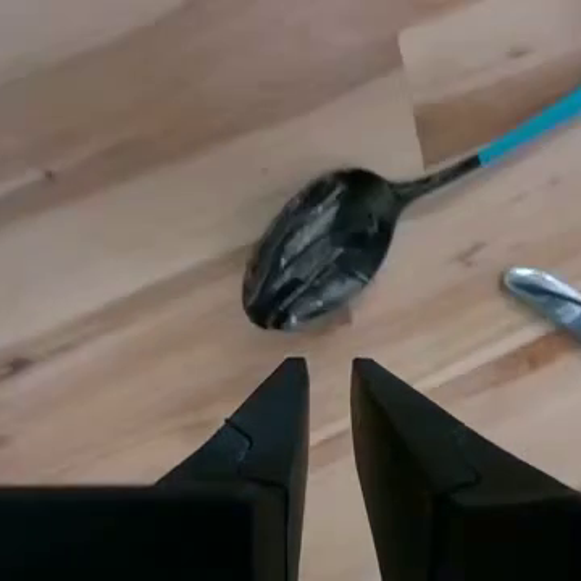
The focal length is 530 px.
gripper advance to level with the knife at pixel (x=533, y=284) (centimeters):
9.8
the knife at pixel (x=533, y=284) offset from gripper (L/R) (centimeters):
right: 8.6
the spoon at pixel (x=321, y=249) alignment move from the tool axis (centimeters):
left: 0.0, up: 1.7
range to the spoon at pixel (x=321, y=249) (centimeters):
14.9
